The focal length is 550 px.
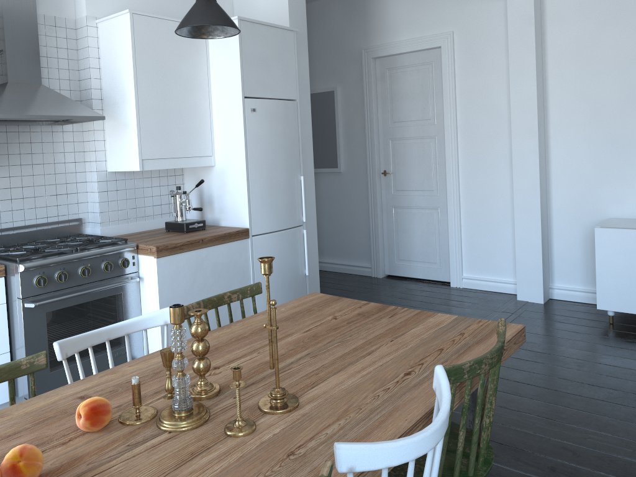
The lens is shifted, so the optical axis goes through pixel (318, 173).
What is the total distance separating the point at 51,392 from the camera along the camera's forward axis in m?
1.66

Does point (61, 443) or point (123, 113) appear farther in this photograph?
point (123, 113)

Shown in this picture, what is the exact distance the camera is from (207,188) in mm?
4152

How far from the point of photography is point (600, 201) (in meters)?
4.53

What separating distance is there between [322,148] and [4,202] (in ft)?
11.6

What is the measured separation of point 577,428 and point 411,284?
9.52 ft

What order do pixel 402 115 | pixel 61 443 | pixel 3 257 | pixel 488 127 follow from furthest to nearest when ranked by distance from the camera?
pixel 402 115 > pixel 488 127 > pixel 3 257 > pixel 61 443

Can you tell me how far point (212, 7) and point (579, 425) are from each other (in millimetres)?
2930

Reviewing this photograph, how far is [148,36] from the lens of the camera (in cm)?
363

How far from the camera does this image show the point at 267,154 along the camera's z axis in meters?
4.02

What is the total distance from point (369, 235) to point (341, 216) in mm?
407

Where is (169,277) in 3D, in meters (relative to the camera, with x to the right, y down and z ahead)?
(-0.91, 0.64, 3.36)

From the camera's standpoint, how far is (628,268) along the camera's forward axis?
12.9ft

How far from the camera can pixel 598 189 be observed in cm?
453

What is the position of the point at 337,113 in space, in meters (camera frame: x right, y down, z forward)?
(0.22, -0.66, 6.10)

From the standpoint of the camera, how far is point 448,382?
1.33m

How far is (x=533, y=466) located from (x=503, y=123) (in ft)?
10.6

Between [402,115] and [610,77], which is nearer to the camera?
[610,77]

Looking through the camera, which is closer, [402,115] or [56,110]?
[56,110]

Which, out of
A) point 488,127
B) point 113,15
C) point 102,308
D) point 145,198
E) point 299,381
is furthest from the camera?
point 488,127

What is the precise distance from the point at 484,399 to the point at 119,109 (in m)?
2.90

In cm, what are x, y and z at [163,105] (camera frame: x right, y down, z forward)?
(-105, -46, 372)

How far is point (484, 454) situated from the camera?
5.32 feet
